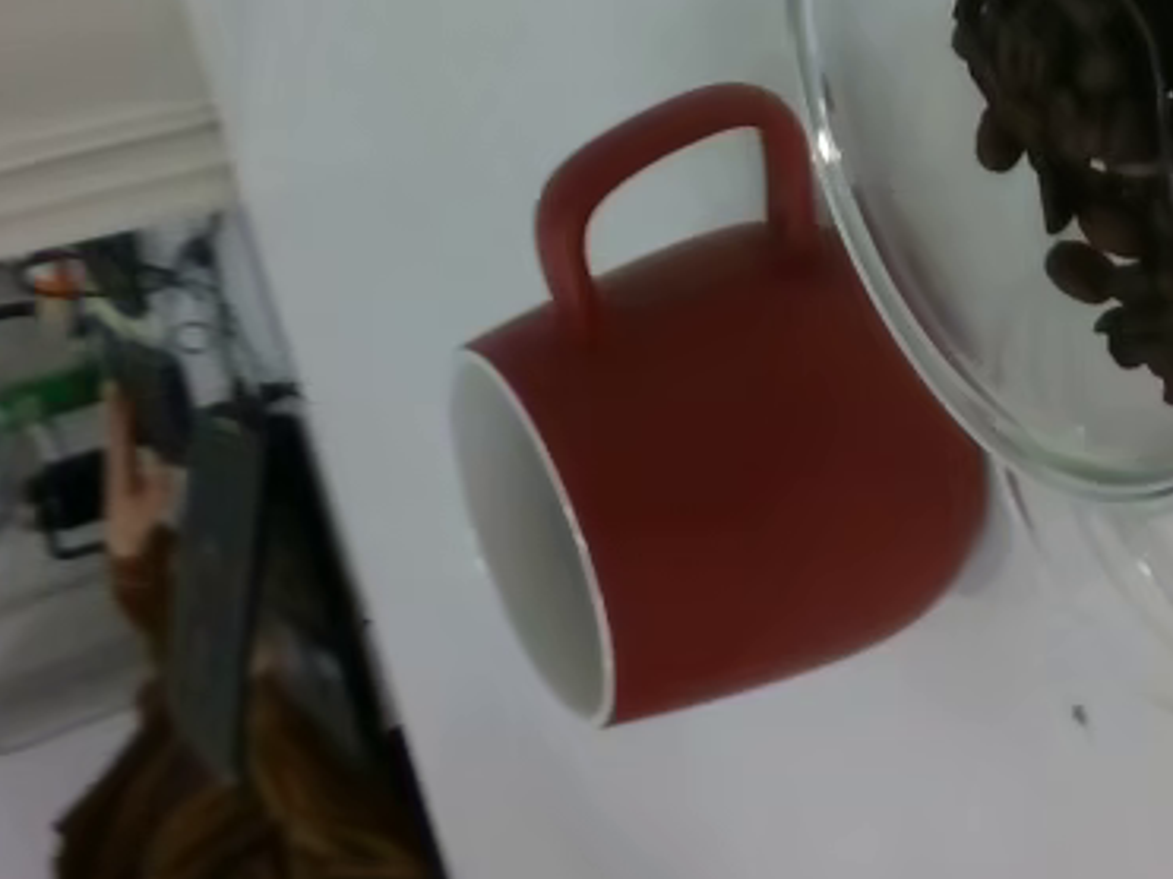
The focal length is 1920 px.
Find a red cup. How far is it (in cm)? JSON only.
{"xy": [719, 488], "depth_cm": 35.2}
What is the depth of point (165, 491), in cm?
205.8
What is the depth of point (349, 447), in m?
0.911
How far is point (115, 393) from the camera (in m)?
2.110
